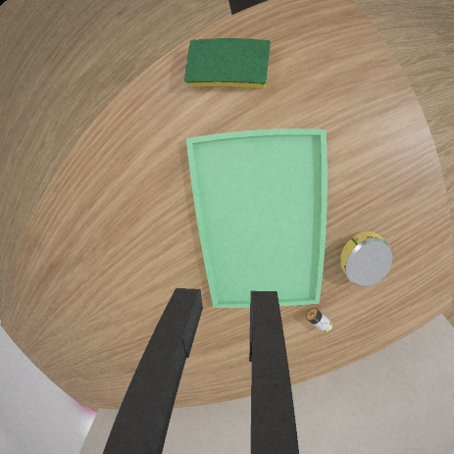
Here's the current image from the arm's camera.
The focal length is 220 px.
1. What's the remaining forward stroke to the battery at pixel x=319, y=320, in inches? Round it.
8 in.
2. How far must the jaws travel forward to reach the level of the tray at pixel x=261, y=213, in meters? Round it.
0.23 m.
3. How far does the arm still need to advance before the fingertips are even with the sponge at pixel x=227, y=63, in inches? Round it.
8 in.
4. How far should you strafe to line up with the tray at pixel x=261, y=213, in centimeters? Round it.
Right: 2 cm.
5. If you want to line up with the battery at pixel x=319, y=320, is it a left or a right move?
Right.
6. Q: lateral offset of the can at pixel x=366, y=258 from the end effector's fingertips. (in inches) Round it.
Right: 7 in.
